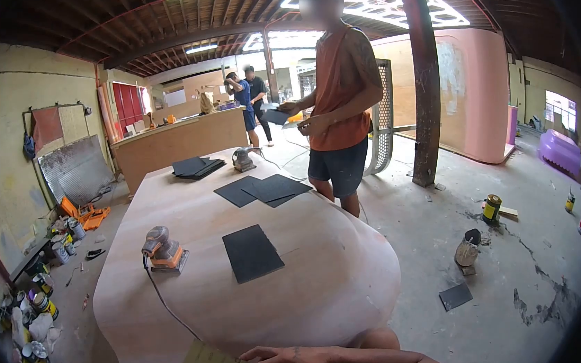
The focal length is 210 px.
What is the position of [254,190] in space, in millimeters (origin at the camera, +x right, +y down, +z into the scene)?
(-168, 41, 990)

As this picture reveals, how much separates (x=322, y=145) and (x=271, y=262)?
0.639 meters

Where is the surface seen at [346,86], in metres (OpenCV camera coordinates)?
(0.242, -0.401, 0.823)

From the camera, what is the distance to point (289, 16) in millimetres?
4391

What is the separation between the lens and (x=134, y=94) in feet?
19.709

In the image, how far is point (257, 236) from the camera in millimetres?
663

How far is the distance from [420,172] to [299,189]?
5.068ft

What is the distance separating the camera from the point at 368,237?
80.5cm

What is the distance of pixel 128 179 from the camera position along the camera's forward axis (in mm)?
2159

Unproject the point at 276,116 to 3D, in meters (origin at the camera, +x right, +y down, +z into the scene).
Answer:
(-0.067, -0.325, 1.027)

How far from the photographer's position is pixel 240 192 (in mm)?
978

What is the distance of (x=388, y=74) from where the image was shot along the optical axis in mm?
1640

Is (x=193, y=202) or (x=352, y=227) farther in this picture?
(x=193, y=202)

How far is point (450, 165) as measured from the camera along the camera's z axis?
218.1 cm

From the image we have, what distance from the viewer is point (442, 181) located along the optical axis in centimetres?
187.3

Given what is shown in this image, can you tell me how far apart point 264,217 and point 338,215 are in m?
0.272

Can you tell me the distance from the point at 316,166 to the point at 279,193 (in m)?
0.349

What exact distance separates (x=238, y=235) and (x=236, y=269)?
15.5 centimetres

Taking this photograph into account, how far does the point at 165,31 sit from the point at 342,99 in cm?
566.9
